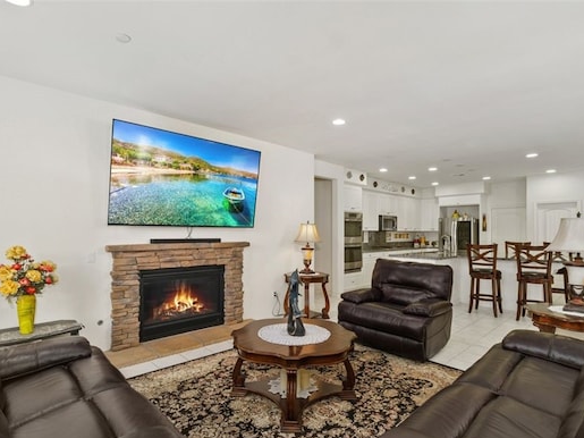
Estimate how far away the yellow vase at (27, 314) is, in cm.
261.5
